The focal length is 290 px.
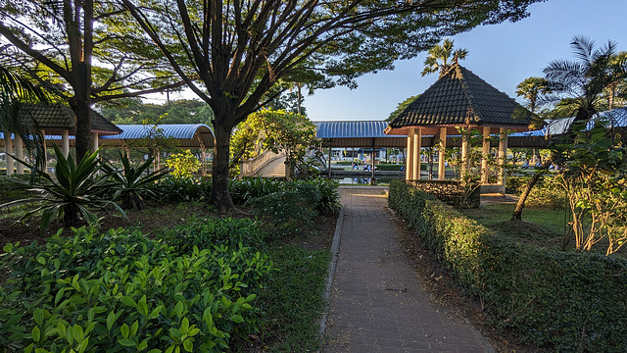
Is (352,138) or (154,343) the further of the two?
(352,138)

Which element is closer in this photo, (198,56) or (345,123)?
(198,56)

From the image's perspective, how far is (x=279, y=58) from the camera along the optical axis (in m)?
7.33

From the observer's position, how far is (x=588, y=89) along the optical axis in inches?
254

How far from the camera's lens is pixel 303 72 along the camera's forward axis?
909cm

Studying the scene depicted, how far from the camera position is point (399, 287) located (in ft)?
13.8

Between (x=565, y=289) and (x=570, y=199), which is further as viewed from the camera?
(x=570, y=199)

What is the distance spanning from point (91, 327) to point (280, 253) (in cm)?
416

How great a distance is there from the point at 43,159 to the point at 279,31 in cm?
642

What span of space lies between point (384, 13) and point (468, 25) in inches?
79.9

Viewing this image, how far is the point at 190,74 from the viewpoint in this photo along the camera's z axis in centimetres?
993

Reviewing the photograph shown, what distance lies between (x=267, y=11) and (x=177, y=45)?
3730mm

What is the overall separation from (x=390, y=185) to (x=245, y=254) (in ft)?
29.4

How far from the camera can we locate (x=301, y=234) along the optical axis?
6.72 meters

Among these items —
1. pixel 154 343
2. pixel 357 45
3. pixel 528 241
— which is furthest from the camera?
pixel 357 45

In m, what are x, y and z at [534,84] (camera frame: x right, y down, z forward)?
(5.77, -2.39, 7.66)

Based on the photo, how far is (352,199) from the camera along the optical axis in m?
13.0

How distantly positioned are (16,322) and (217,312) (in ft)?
2.84

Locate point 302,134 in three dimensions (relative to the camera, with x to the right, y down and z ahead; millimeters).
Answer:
(-434, -1602, 11281)

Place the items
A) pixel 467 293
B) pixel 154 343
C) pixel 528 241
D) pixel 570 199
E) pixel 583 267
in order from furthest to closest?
pixel 528 241 > pixel 570 199 > pixel 467 293 > pixel 583 267 > pixel 154 343

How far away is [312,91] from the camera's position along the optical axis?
39.3 ft

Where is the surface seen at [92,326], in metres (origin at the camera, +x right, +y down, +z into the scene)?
(-0.92, 0.63, 1.23)

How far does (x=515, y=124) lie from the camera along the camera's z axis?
34.1 feet
